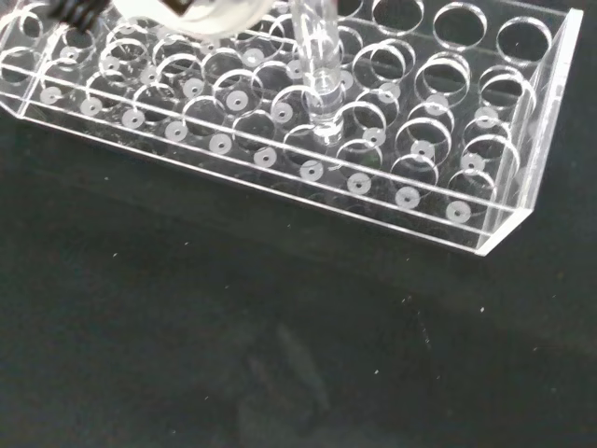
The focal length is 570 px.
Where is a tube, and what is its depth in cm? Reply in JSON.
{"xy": [317, 65], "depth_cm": 21.9}
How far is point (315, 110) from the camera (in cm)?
25.6
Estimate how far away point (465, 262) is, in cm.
26.0
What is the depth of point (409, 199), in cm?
26.6
